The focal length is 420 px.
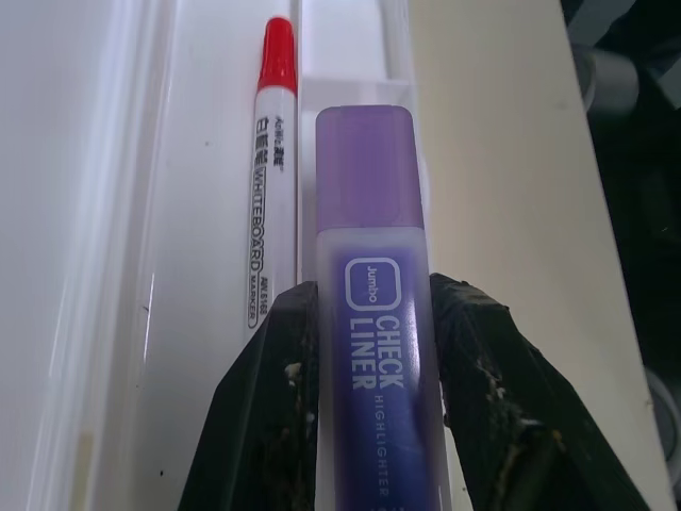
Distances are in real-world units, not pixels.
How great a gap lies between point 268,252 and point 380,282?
50 millimetres

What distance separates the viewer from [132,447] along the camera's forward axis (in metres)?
0.12

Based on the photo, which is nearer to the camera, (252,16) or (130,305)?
(130,305)

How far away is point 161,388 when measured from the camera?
12.1 centimetres

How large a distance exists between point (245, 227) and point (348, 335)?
6.9 cm

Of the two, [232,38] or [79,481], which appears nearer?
[79,481]

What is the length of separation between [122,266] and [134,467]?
0.06m

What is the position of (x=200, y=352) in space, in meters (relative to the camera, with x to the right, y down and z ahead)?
(-0.041, 0.028, 0.125)

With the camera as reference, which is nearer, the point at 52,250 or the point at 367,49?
the point at 52,250

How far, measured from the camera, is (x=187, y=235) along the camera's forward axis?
0.13m

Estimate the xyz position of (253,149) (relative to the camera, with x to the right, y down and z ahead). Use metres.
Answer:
(-0.028, -0.035, 0.134)

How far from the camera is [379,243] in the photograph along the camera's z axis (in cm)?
8.7

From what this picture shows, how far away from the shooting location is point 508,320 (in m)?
0.07

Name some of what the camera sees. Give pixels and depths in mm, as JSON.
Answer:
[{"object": "red marker", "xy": [266, 212], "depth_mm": 126}, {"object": "lilac highlighter", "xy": [371, 320], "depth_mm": 81}]

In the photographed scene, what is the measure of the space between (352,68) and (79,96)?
0.312 ft

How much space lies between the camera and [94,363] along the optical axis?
0.388 ft

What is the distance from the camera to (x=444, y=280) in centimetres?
9.3

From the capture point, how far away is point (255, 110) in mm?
139
